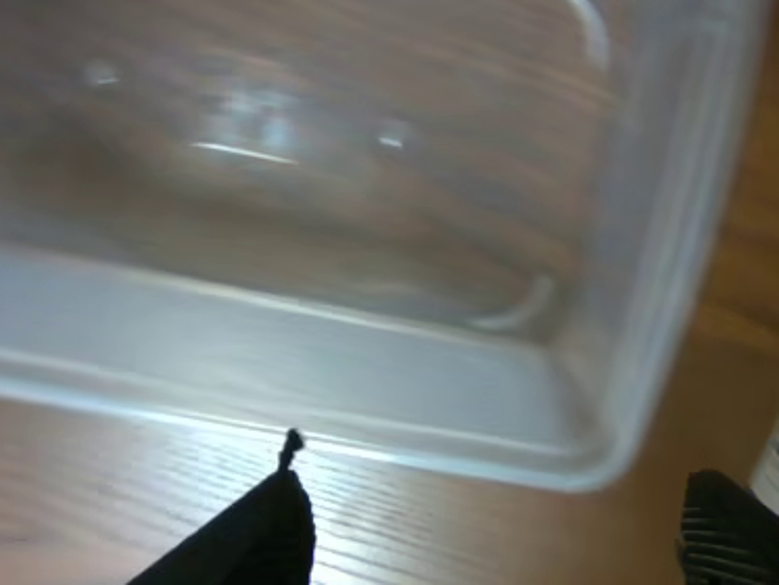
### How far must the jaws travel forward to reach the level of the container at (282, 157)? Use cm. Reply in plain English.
The container: 20.4 centimeters.

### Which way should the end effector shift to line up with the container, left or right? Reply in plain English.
Pretty sure it's left.

